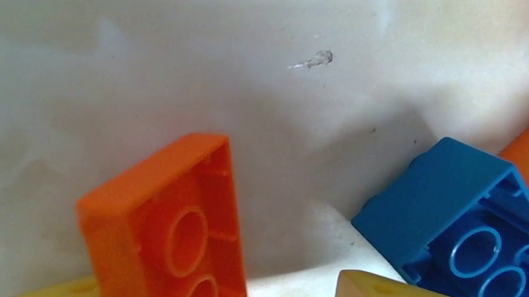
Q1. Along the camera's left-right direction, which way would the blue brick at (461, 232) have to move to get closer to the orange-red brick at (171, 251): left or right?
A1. left

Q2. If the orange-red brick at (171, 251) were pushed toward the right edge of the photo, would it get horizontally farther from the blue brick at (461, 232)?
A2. no

